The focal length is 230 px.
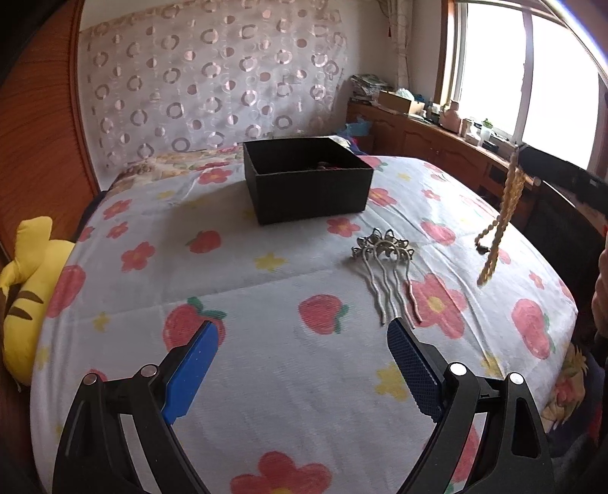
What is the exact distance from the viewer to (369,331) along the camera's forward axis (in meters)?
0.156

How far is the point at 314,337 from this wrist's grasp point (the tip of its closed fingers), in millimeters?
30

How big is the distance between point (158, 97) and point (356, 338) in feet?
6.973

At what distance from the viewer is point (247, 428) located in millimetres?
104

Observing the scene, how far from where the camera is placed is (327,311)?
16.8 centimetres

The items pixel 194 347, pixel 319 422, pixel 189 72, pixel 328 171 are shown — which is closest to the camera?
pixel 194 347

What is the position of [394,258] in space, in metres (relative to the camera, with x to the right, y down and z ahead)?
(0.087, 0.000, 0.213)

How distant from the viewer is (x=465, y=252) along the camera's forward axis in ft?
0.744

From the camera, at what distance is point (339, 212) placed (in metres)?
0.259

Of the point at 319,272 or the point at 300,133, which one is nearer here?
the point at 319,272

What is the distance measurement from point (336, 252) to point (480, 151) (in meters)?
1.362

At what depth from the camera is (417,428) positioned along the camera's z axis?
4.04 inches

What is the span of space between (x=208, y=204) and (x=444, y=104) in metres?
2.118

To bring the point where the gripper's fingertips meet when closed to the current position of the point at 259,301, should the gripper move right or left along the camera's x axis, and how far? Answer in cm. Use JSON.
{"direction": "left", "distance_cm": 3.3}

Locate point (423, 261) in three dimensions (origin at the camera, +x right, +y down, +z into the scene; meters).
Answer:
(0.119, 0.003, 0.212)

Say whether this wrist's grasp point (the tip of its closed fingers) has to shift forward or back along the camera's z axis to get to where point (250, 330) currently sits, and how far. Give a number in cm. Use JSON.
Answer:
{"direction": "forward", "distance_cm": 2.3}

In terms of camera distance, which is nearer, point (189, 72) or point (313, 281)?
point (313, 281)

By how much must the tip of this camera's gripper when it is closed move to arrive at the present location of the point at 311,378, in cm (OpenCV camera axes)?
(0.5, 3.9, 0.0)

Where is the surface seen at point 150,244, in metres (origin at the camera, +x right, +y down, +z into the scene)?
(-0.165, -0.015, 0.213)

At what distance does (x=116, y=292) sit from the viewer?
0.163m

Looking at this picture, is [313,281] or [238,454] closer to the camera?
[238,454]

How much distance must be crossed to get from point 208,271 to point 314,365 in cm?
11.7

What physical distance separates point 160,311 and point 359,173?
0.749 ft

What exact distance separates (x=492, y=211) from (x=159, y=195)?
22.12 inches

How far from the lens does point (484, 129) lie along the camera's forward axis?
106.7 cm

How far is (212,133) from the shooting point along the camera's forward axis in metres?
1.699

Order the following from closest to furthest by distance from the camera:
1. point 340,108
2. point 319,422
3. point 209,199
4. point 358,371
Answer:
1. point 319,422
2. point 358,371
3. point 209,199
4. point 340,108
